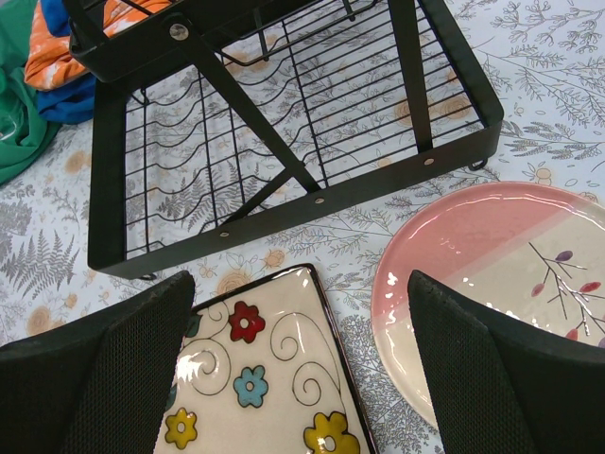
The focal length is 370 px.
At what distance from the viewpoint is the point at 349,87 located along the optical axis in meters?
0.417

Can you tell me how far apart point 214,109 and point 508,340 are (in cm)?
46.1

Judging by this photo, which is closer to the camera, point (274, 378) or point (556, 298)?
point (556, 298)

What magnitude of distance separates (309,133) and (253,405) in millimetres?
282

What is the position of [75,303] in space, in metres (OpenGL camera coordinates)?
(-0.286, -0.090, -0.463)

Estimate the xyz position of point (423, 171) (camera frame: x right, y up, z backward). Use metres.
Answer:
(0.103, 0.051, -0.316)

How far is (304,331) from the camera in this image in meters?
0.332

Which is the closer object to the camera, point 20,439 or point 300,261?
point 20,439

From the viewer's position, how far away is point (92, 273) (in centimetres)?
46.9

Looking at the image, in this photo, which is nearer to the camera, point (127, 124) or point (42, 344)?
point (42, 344)

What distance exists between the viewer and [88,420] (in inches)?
3.00

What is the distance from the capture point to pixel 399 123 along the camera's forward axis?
38.0cm

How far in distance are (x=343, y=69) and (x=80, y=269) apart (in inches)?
16.29

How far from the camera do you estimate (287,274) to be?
13.92 inches

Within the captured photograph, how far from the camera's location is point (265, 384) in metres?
0.332

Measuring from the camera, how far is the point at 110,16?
559 millimetres

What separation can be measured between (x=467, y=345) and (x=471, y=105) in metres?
0.302
